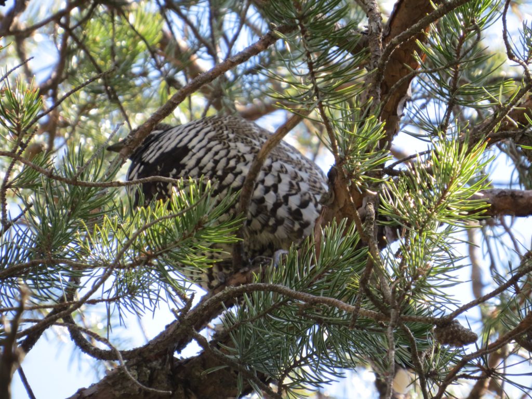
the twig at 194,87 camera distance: 0.841 m
